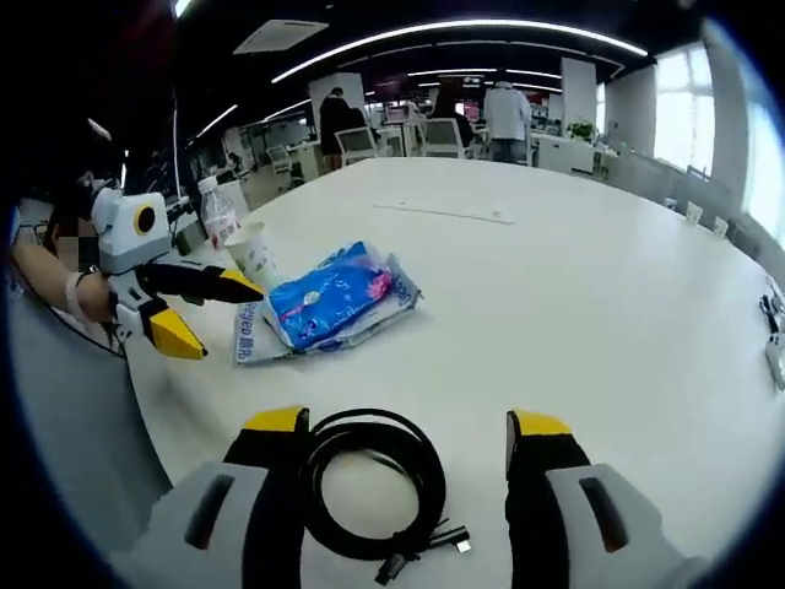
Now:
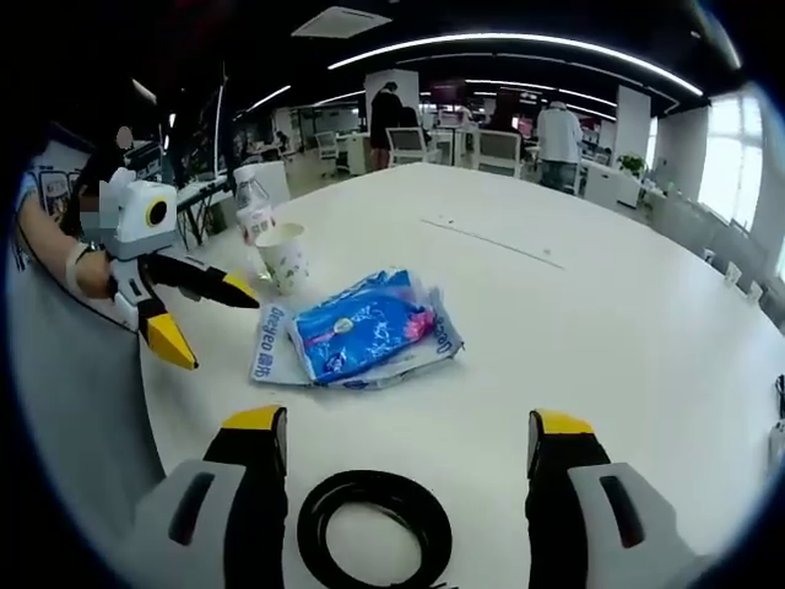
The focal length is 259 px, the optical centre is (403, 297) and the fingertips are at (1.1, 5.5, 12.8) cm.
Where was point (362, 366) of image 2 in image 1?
[333, 328]
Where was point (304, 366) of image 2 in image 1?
[281, 337]
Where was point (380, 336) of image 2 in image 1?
[346, 301]
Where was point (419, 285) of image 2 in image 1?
[375, 252]
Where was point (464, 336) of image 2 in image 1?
[420, 287]
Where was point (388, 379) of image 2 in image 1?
[358, 335]
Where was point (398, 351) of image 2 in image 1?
[363, 310]
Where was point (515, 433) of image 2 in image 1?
[486, 374]
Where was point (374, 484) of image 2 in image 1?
[360, 428]
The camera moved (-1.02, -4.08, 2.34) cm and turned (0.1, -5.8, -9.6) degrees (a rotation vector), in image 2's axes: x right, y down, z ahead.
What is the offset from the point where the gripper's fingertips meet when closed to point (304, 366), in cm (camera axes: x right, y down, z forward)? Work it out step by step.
Match in image 1: (281, 337)
Lens distortion: too large to triangulate
Depth by eye ≈ 21.2 cm
Right of the camera ≈ -8.8 cm
Down from the camera ≈ 6.1 cm
Offset = (right, down, depth) - fingertips = (-8.8, 6.1, 21.2) - (1.1, 5.5, 12.8) = (-9.9, 0.6, 8.4) cm
Between the fingers? no
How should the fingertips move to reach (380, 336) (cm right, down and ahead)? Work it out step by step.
Match in image 1: (346, 301)
Lens distortion: small
Without the rotation = (346, 301) rotated by (-0.1, 5.8, 9.6) degrees = (373, 294)
Parallax in y = 294 - 336 = -42 px
Pixels from centre = 294 - 297 = -3 px
Depth = (focal length × move down - pixels from centre × move ahead) / parallax = (259 × (-4.08) - (-3) × 2.34) / (-42) = (-1056.72 - (-7.02)) / (-42) = -1049.7 / (-42) = 25.0 cm
Right of the camera = (x - centre x) × depth / focal length = (380 - 403) × 25.0 / 259 = -2.2 cm
Down from the camera = (y - centre y) × depth / focal length = (336 - 297) × 25.0 / 259 = 3.8 cm
Offset = (right, down, depth) - fingertips = (-2.2, 3.8, 25.0) - (1.1, 5.5, 12.8) = (-3.3, -1.7, 12.2) cm
Between the fingers? no
